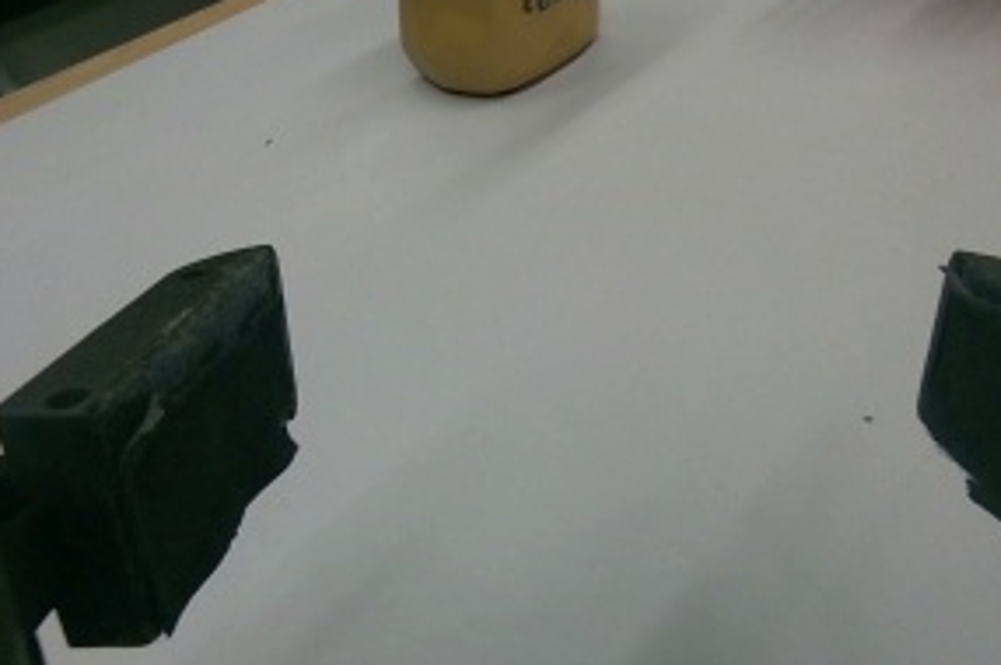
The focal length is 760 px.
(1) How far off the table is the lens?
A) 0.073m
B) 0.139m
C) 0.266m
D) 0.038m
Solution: B)
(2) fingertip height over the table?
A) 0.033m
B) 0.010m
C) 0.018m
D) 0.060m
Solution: D)
